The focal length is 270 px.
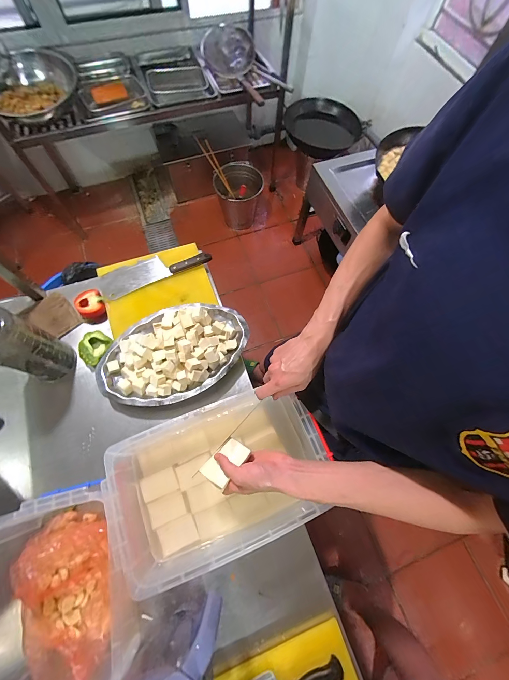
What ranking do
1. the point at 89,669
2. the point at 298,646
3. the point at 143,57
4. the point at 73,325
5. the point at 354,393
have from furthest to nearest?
the point at 143,57 > the point at 73,325 > the point at 298,646 > the point at 89,669 > the point at 354,393

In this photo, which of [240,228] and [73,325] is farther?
[240,228]

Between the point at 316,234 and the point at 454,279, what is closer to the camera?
the point at 454,279

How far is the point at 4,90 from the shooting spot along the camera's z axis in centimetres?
118.1

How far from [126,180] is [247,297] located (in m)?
1.278

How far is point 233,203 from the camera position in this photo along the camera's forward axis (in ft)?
5.641

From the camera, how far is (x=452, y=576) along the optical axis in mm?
1199

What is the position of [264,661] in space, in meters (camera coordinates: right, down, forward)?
(0.020, 0.606, 0.508)

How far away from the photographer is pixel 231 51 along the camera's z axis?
5.167 ft

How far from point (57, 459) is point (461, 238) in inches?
32.69

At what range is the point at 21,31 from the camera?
45.86 inches

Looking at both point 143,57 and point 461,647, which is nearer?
point 461,647

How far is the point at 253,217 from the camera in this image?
1.927 metres

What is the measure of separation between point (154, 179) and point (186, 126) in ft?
1.277

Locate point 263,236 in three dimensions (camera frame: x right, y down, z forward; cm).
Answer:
(6.5, -71.2, 185.7)

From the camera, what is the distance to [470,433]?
0.793 feet

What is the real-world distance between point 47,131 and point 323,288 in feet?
5.452

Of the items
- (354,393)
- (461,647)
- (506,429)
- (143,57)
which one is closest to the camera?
(506,429)

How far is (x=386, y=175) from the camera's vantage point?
1219mm

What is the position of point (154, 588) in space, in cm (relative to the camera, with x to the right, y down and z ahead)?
(-16.0, 39.6, 42.9)

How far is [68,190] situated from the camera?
1782mm

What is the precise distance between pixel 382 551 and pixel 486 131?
1.641 metres

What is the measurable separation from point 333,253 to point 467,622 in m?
1.895
